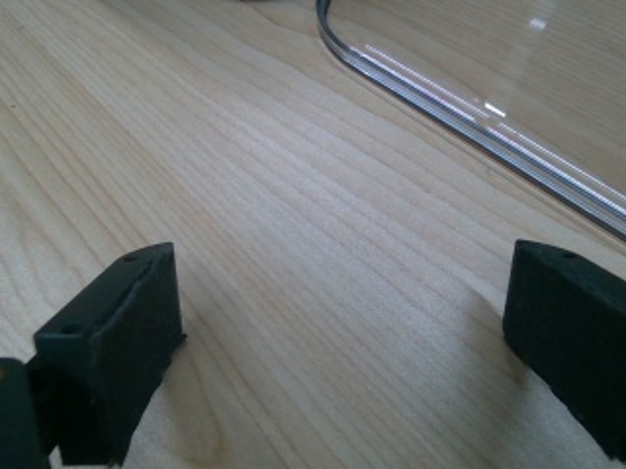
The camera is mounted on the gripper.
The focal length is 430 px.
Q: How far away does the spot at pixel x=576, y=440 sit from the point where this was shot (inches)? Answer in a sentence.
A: In camera coordinates, the spot at pixel x=576, y=440 has a depth of 3.6 in.
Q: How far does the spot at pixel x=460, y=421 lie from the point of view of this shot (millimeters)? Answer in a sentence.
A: Measured from the camera, the spot at pixel x=460, y=421 is 93 mm away.
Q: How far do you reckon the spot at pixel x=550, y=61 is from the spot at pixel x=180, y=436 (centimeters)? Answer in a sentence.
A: distance from the spot at pixel x=550, y=61 to the spot at pixel x=180, y=436 is roughly 16.3 cm
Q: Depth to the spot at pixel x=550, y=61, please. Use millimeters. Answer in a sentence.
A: The z-distance from the camera to the spot at pixel x=550, y=61 is 149 mm.
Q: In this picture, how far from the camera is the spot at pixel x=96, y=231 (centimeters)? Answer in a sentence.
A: From the viewpoint of this photo, the spot at pixel x=96, y=231 is 11.5 cm away.
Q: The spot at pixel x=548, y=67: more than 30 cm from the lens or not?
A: No
